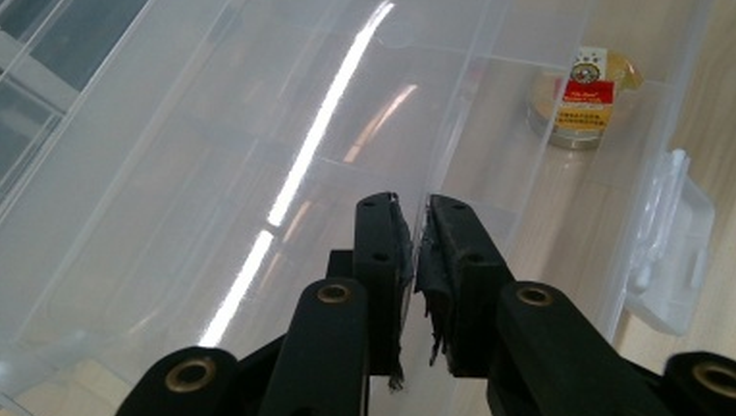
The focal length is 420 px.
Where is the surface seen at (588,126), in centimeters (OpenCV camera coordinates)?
(14.0, -5.2, 26.2)

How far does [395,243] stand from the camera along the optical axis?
0.293 feet

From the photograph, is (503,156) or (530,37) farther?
(530,37)

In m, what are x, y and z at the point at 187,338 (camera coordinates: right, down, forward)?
(-0.119, 0.086, 0.278)

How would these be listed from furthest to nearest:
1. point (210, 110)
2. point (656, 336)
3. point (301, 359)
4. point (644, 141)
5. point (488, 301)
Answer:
point (210, 110), point (644, 141), point (656, 336), point (488, 301), point (301, 359)

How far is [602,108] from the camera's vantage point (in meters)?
0.264

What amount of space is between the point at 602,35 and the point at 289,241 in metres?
0.283

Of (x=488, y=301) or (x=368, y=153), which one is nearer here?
(x=488, y=301)

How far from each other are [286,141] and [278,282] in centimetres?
9.9

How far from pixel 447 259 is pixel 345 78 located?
245 mm

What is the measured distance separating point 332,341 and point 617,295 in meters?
0.152

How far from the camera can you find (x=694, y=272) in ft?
0.632

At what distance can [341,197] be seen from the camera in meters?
0.283

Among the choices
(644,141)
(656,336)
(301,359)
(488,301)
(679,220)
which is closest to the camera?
(301,359)

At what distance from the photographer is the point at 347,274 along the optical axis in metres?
0.085

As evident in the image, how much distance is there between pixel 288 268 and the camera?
277 millimetres

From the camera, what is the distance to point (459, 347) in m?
0.082

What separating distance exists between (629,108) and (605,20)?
8.5 centimetres

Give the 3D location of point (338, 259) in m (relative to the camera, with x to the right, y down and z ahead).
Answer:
(-0.006, 0.011, 0.090)

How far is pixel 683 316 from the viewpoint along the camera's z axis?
19.4 centimetres

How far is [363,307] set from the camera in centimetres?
6.8

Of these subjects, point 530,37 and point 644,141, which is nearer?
point 644,141

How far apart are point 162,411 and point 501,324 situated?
0.170ft
